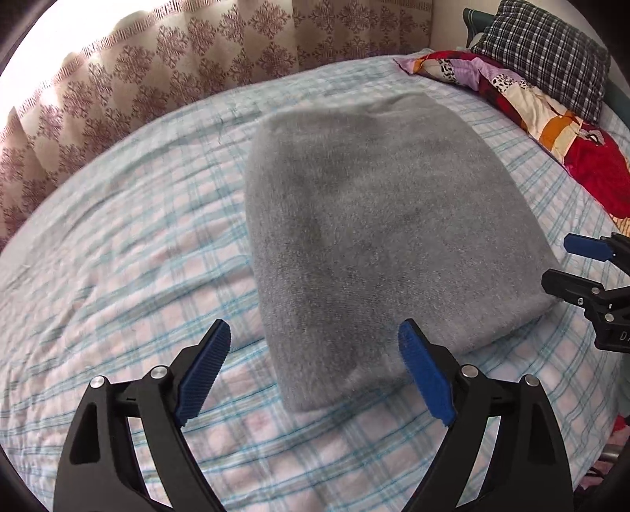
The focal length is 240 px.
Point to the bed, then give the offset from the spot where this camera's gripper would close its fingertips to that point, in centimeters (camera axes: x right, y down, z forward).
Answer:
(118, 276), offset (-19.8, -1.6, 5.9)

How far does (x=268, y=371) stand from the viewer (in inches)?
5.64

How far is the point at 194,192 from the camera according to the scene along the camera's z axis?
0.25 meters

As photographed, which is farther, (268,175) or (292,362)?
(268,175)

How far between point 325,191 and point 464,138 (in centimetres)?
15.5

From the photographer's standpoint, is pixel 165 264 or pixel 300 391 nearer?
pixel 300 391

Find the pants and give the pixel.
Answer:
(378, 221)

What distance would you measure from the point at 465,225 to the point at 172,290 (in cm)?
23.4

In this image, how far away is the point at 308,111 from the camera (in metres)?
0.20

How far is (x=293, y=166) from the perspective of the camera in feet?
0.54

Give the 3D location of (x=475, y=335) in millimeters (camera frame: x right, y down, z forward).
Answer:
(91, 44, 108)

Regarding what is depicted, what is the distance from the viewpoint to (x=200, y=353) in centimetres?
8.0

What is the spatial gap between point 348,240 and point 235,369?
0.368 ft

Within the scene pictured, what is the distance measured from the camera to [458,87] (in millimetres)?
383

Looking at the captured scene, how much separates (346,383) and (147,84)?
0.85 meters

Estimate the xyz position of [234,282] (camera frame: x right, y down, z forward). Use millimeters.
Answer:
(-60, 19, 180)

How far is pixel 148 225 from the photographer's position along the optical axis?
226 mm

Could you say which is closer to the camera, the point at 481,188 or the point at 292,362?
the point at 292,362

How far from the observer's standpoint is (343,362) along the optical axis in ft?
0.34
